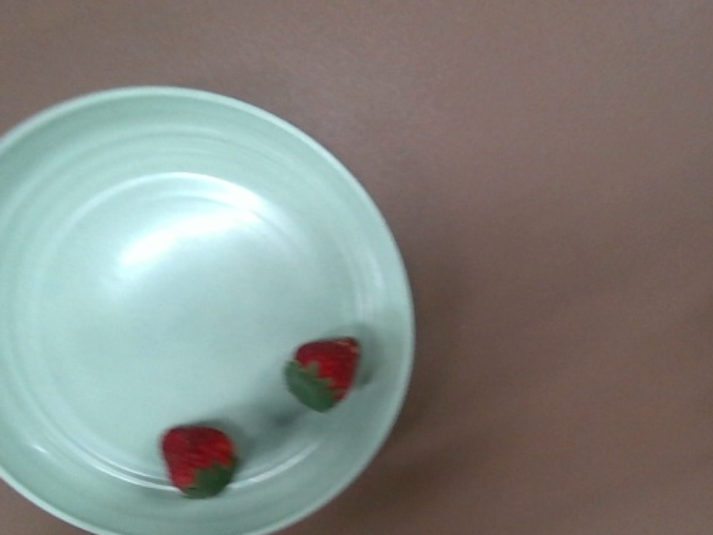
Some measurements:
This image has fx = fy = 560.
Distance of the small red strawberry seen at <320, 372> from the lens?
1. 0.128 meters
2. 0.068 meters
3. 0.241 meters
3. 0.241 meters

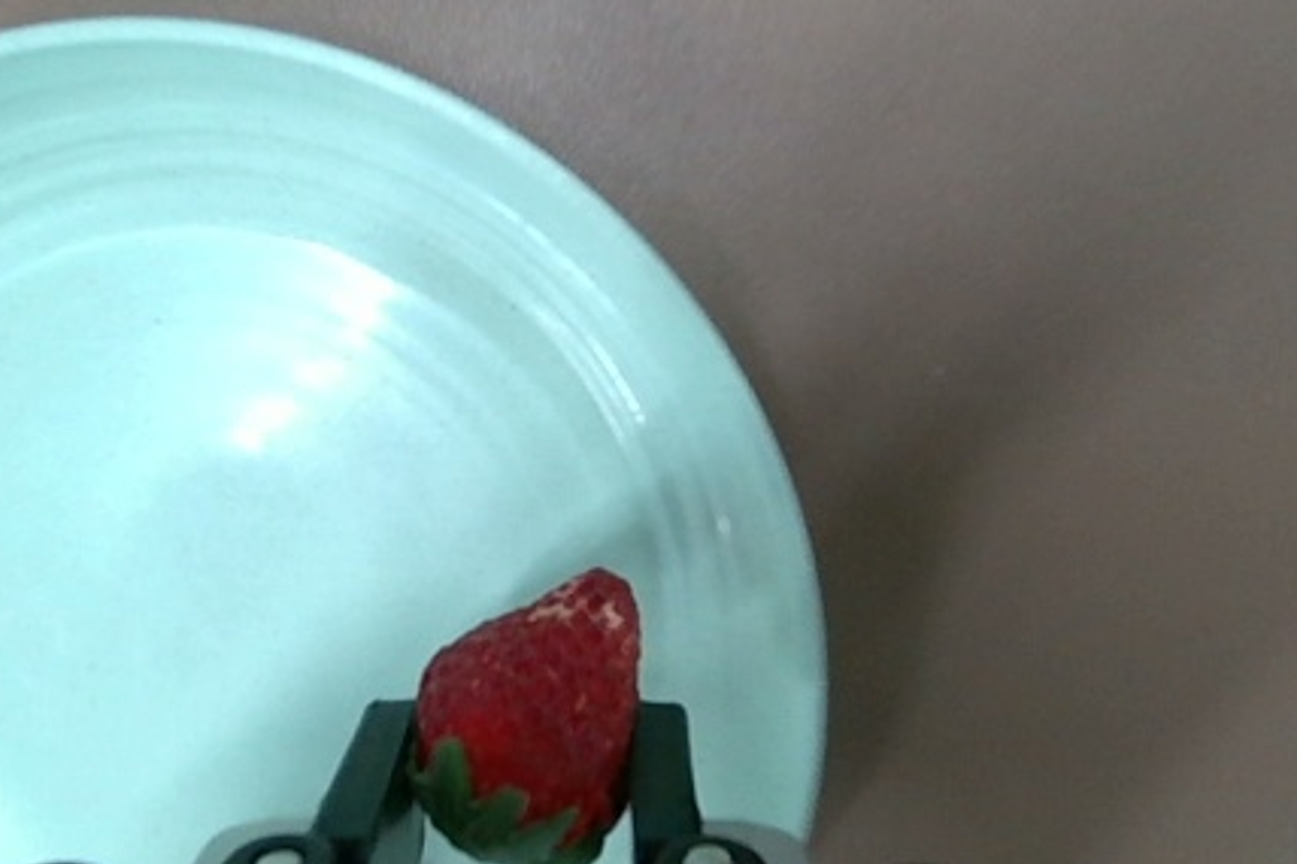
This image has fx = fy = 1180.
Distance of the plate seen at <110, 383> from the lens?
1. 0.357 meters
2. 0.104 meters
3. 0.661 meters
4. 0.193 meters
4. 0.193 meters

